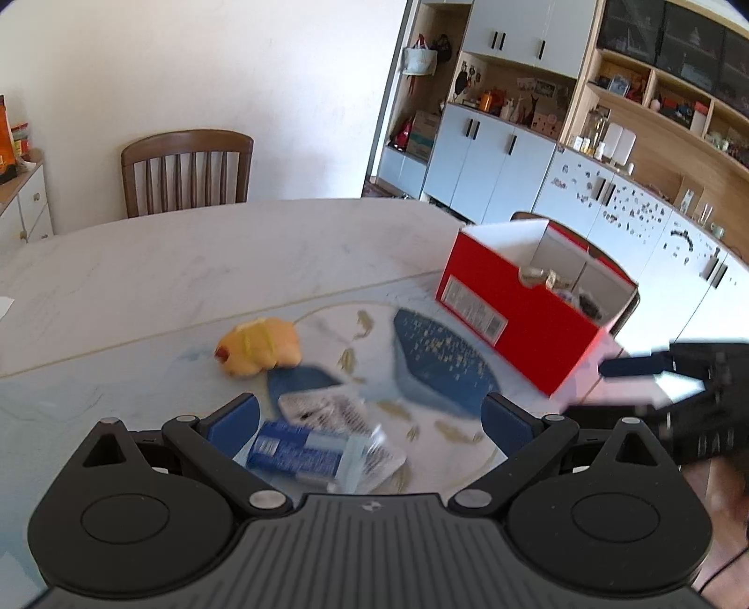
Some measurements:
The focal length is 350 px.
To put the yellow plush toy dead centre, is aiming the camera a bit more to the left the correct fix?
Answer: yes
A shout from the camera bounces off each object. Which of the red shoebox or the blue-and-white packet located at <294, 452> sends its echo back quicker?
Answer: the blue-and-white packet
Suppose a half-photo thumbnail must include the yellow plush toy. Which half, right or left, should it show?
Answer: left
In this frame rotated by 180 degrees, is the red shoebox to the left or right of the blue-and-white packet located at <294, 452>?
Answer: left
If air were blown at the red shoebox from the outside inward toward the photo's middle, which way would the red shoebox be pushed, left or right?
Answer: left
Would a student be correct in claiming the camera is closer to the blue-and-white packet located at <294, 452> than to the red shoebox?
Answer: yes
